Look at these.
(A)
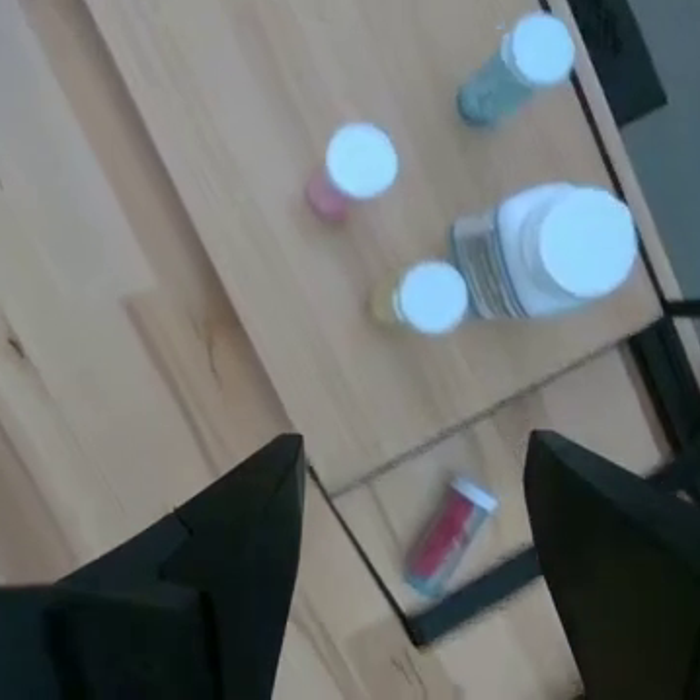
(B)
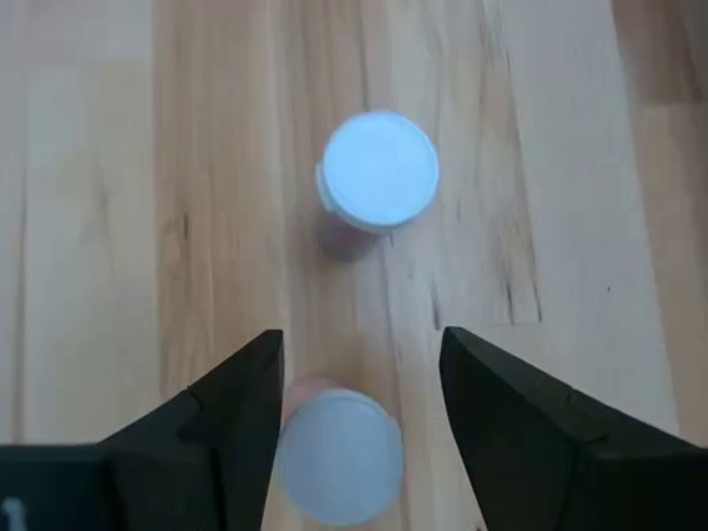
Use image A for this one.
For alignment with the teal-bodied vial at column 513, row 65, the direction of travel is right.
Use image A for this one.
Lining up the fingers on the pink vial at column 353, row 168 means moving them 1 cm left and 4 cm up.
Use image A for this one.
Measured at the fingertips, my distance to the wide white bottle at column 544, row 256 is 14 cm.
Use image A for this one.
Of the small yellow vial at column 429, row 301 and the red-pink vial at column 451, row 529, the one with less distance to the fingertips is the small yellow vial.
